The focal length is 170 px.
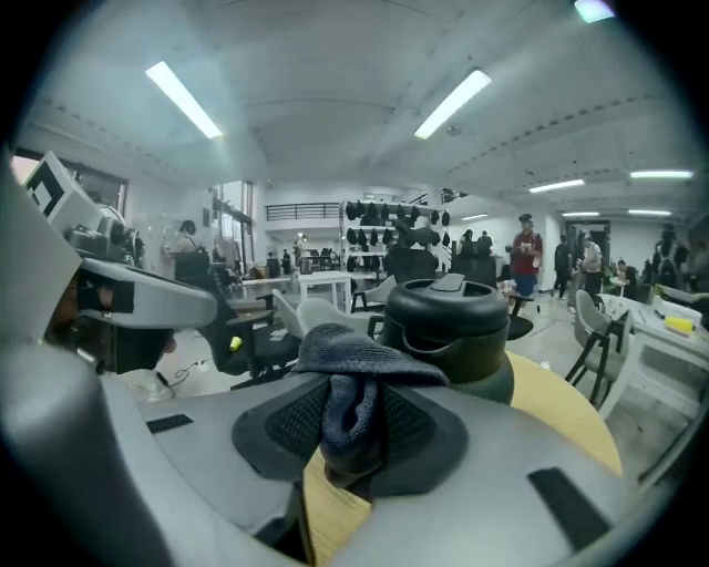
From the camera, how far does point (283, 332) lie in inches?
43.58

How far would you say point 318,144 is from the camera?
232.7 cm

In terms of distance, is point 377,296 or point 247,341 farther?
point 377,296

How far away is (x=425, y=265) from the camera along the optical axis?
3.962ft

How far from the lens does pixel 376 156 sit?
2547mm

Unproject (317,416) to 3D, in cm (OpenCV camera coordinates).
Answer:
(-2.2, 7.3, 8.1)

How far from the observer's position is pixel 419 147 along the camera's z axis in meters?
2.415

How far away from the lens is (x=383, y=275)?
2.794 meters

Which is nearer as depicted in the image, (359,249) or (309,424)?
(309,424)

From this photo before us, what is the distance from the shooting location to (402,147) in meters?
2.453

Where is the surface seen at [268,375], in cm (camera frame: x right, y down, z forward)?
(-64.1, 64.2, 108.1)

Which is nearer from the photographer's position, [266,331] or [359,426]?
[359,426]

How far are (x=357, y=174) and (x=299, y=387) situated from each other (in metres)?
3.854

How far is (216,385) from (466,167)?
209.77 inches

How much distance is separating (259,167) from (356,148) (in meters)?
1.858

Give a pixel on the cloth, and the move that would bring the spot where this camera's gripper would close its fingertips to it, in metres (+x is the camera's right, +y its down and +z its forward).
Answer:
[352, 391], offset (0.005, 0.003, -0.022)

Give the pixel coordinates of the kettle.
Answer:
[456,327]

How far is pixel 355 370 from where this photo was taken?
0.086 metres

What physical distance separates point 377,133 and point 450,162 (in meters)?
1.802
